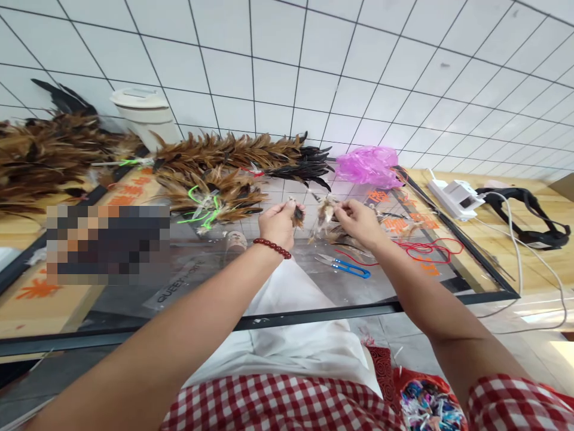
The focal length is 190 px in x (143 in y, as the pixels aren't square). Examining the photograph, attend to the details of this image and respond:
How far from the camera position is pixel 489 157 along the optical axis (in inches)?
25.25

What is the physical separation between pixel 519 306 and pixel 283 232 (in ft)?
6.225

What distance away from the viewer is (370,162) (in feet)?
1.598

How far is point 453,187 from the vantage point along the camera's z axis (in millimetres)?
500

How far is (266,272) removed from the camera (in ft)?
0.891

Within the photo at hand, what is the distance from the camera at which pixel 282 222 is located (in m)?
0.304

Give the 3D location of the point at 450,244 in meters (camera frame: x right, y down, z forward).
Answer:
(0.388, 0.092, 0.394)

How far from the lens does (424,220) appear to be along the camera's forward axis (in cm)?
45.5

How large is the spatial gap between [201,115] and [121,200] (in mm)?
359

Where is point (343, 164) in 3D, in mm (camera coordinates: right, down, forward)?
(163, -196, 526)

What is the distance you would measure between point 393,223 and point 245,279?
366 mm

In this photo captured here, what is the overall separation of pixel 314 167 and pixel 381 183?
8.69 inches

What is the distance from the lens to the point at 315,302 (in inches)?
16.04

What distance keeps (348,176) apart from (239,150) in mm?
308

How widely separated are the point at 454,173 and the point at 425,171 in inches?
6.68

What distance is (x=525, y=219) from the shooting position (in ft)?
1.677

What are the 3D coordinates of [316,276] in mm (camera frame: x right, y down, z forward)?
(179, 485, 1115)

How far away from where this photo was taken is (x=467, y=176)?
73.1 cm
